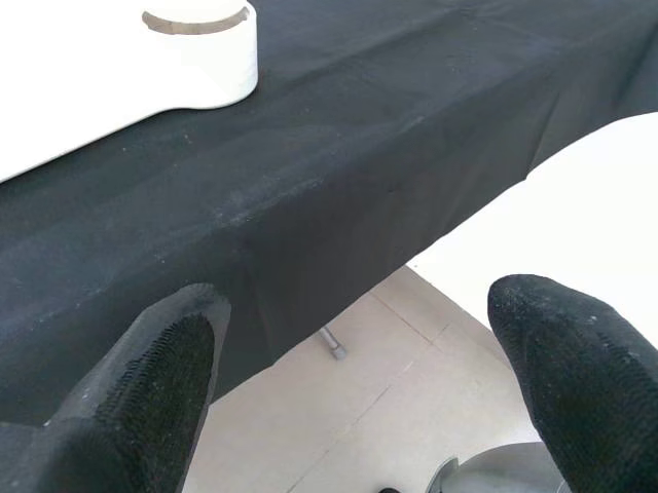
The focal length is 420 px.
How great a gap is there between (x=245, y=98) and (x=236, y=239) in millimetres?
106

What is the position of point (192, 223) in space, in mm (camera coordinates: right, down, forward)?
(-61, -11, 183)

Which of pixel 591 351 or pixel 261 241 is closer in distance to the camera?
pixel 591 351

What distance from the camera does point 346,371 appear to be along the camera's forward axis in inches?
35.44

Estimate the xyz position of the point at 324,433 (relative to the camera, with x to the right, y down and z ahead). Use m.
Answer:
(-0.013, 0.366, 0.814)

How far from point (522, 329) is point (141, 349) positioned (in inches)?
2.88

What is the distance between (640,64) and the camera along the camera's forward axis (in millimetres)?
407

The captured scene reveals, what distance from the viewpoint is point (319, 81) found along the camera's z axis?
10.69 inches

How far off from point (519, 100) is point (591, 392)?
0.29 metres

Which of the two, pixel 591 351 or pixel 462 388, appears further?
pixel 462 388

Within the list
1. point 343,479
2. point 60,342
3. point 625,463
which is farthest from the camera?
point 343,479

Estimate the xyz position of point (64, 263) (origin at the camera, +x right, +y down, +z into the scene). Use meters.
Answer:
(-0.105, 0.006, 0.164)

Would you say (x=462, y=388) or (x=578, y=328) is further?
(x=462, y=388)

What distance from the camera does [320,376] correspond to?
892 millimetres

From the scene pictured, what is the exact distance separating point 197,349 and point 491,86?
278mm

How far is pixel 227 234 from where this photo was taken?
187 millimetres

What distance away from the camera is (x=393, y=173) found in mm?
250

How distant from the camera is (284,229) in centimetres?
20.8

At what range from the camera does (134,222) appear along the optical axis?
0.18 metres

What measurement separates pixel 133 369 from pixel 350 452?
0.82 m

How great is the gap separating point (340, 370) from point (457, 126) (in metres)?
0.72

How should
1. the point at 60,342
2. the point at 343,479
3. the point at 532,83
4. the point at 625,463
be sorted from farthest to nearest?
the point at 343,479 > the point at 532,83 > the point at 60,342 > the point at 625,463

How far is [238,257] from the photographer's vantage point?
0.639ft
